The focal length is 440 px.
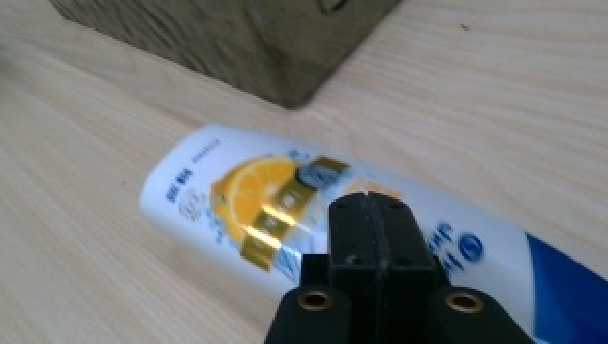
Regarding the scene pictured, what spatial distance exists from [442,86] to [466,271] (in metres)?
0.122

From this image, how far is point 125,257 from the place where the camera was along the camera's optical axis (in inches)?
7.83

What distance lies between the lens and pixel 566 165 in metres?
0.169

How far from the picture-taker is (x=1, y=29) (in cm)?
38.4

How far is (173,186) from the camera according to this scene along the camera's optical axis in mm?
169

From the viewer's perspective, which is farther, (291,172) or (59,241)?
(59,241)

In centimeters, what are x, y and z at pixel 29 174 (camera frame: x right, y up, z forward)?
(-15.5, -0.1, 25.4)

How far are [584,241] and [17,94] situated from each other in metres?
0.346

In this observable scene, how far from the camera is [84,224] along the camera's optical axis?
218 millimetres

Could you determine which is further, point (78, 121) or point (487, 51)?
point (78, 121)

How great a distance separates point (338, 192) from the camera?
14.7 centimetres

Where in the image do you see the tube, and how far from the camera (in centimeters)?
(226, 188), 16.0 centimeters

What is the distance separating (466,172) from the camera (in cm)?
17.9

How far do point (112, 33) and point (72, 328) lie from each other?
211 mm

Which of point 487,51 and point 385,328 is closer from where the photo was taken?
point 385,328

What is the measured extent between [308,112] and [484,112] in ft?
0.275

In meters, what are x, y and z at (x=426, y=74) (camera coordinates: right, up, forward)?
(0.061, 0.048, 0.220)

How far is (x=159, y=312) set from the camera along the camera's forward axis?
17.7cm
